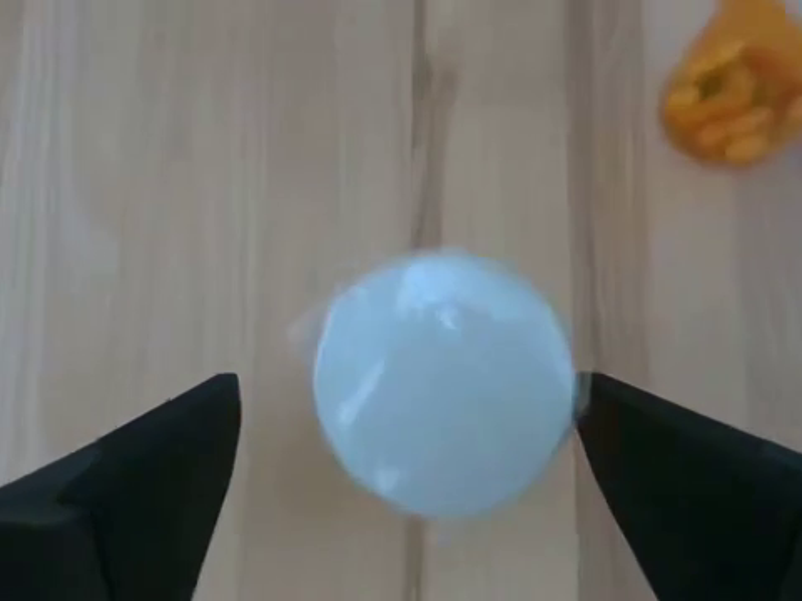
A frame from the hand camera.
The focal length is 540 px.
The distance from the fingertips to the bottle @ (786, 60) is 4.3 in.
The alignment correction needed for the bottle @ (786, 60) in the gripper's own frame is 3.2 in to the right and 2.6 in up.
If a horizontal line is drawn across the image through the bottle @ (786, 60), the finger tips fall below it.
